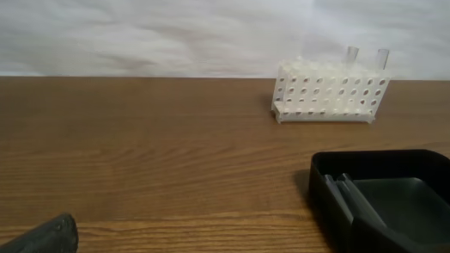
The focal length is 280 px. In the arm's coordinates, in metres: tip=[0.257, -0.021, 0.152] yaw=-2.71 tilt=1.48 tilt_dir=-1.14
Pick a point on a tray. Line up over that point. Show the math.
Tray: at (396, 206)
Going straight down, the gripper lands: below the picture
Offset right in the picture ≈ 0.225 m
Offset up in the picture ≈ 0.176 m
Picture right, in the arm's axes = (cos(yaw), sin(yaw)) = (cos(-2.71), sin(-2.71)) = (-0.908, -0.418)
Picture up, in the arm's axes = (-sin(yaw), cos(yaw)) = (0.418, -0.908)
Move = offset right × picture right + offset up × picture up = 0.225 × (-0.908, -0.418) + 0.176 × (0.418, -0.908) = (-0.131, -0.254) m
New position = tip + move = (0.257, -0.021) + (-0.131, -0.254) = (0.126, -0.275) m
Distance to move = √((-0.131)² + (-0.254)²) = 0.286 m
Already lined up (within 0.02 m)? 0.286 ≥ 0.02, so no
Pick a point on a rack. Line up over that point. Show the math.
Rack: at (331, 94)
Going straight down, the gripper lands: below the picture
Offset right in the picture ≈ 0.197 m
Offset up in the picture ≈ 0.367 m
Picture right, in the arm's axes = (cos(yaw), sin(yaw)) = (cos(-2.71), sin(-2.71)) = (-0.908, -0.418)
Picture up, in the arm's axes = (-sin(yaw), cos(yaw)) = (0.418, -0.908)
Move = offset right × picture right + offset up × picture up = 0.197 × (-0.908, -0.418) + 0.367 × (0.418, -0.908) = (-0.025, -0.416) m
New position = tip + move = (0.257, -0.021) + (-0.025, -0.416) = (0.232, -0.437) m
Distance to move = √((-0.025)² + (-0.416)²) = 0.417 m
Already lined up (within 0.02 m)? 0.417 ≥ 0.02, so no
